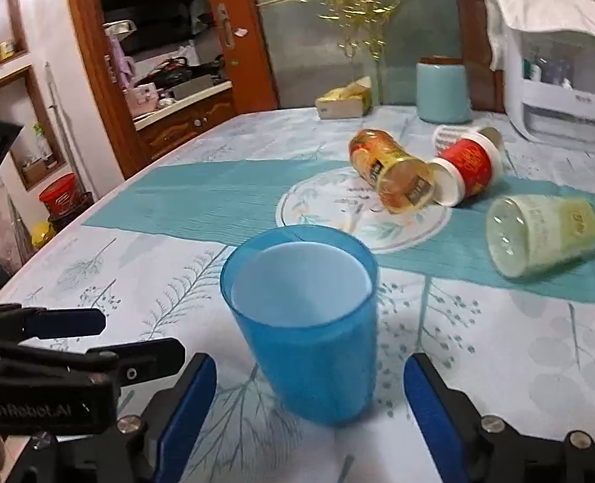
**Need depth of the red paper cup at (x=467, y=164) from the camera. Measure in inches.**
about 12.1 inches

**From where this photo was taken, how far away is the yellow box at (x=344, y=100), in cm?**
about 66.7 centimeters

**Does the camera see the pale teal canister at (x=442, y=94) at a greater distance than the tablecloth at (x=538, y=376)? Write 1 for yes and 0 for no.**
1

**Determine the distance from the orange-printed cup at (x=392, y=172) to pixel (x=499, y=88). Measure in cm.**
about 58.0 centimeters

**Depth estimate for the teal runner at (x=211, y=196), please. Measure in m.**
about 0.470 meters

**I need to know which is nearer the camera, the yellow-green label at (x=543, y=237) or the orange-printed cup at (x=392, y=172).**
the yellow-green label

